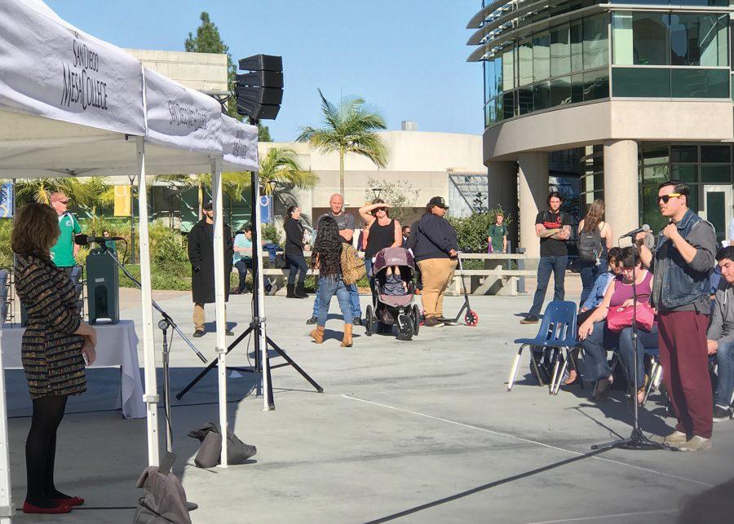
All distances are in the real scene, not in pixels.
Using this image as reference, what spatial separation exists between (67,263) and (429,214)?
5.49 m

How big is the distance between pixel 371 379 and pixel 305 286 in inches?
505

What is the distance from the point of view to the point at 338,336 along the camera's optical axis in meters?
14.6

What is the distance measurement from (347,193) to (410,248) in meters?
36.8

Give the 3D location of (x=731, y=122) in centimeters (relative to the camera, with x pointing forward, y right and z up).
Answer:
(3012, 1153, 442)

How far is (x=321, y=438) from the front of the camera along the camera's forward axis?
7832 millimetres

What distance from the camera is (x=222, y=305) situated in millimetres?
7309

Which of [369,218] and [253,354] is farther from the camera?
[369,218]

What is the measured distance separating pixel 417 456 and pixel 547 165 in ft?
94.6

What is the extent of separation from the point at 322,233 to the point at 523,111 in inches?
887

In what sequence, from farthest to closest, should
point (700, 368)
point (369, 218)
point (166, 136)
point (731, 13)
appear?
point (731, 13), point (369, 218), point (700, 368), point (166, 136)

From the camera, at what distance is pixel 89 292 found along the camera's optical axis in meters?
8.40

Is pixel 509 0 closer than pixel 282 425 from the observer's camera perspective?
No

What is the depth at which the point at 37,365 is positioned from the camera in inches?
226

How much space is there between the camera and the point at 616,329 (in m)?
8.95

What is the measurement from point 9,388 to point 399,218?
35131 millimetres

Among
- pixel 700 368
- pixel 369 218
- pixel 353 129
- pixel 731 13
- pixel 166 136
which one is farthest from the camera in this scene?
pixel 353 129

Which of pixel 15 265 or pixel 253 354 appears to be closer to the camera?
pixel 15 265

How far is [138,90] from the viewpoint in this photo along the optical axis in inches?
207

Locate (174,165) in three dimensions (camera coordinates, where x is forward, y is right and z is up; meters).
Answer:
(8.45, -1.71, 0.86)

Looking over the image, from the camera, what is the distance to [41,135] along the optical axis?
559 cm

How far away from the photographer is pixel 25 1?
4371 mm

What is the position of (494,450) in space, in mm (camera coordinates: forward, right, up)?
(7402, 993, -1466)
